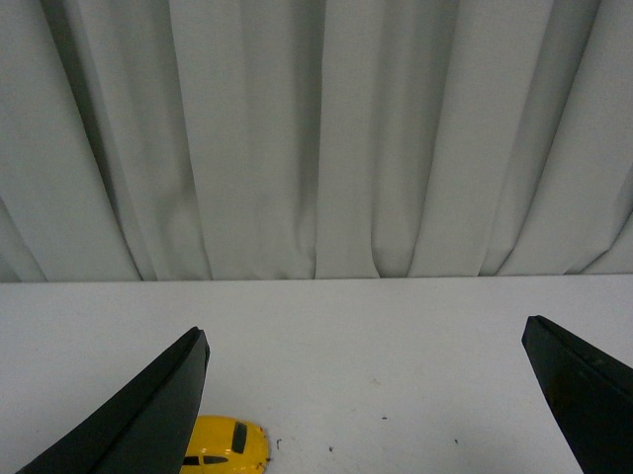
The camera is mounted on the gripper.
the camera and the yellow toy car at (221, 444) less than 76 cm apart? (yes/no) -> Yes
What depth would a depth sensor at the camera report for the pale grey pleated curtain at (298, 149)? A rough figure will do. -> 44 cm
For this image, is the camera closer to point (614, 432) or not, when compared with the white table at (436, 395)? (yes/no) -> Yes
